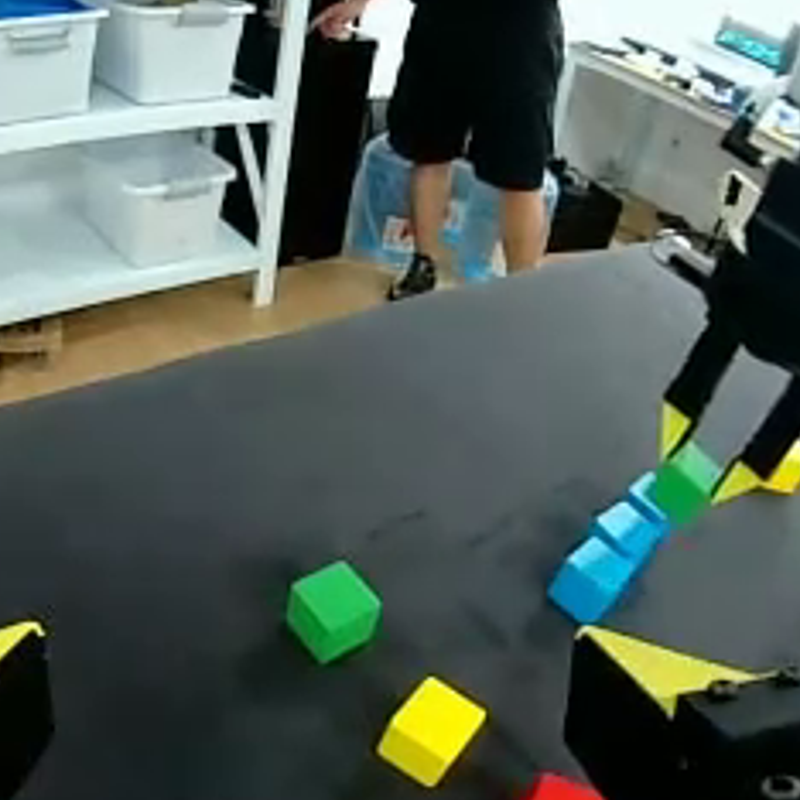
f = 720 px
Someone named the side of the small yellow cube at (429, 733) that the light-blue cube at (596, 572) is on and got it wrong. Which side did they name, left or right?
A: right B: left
B
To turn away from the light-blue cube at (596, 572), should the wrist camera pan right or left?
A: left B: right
A
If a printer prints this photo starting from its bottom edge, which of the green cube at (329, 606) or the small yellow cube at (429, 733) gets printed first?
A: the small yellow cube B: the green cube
A
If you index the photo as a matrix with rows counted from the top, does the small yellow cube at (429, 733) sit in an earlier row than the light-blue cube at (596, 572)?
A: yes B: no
B
